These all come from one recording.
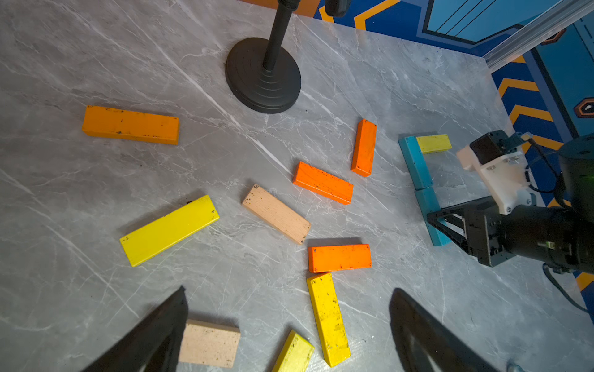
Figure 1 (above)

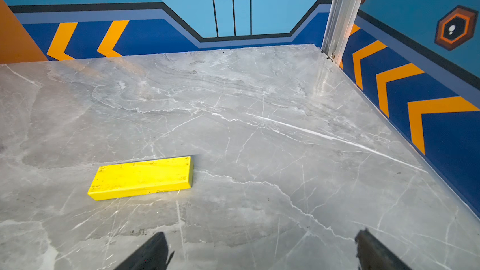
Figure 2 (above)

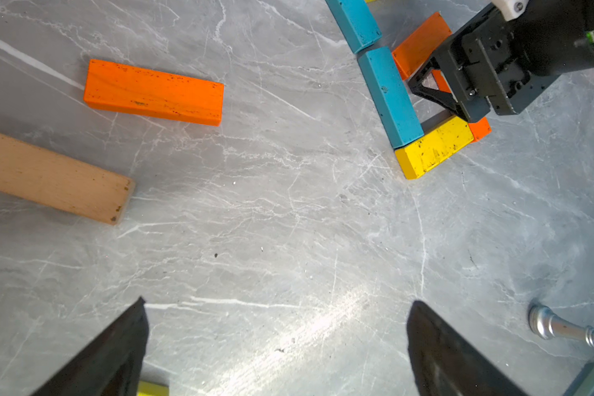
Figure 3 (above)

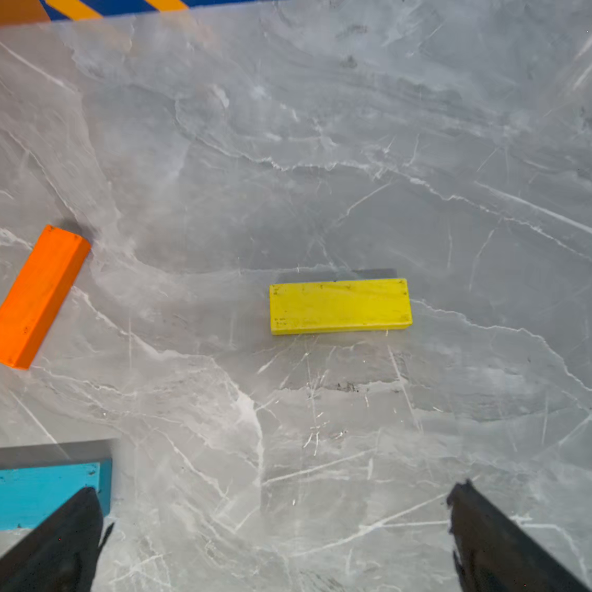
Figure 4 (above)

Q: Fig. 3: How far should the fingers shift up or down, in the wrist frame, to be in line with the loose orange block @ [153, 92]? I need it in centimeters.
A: Up by 4 cm
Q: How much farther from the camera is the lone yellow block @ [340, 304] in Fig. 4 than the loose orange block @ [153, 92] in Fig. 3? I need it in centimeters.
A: 3 cm
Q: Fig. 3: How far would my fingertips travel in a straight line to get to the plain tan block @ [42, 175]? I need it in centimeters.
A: 16 cm
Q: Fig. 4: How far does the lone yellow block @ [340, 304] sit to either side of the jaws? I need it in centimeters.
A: Right by 4 cm
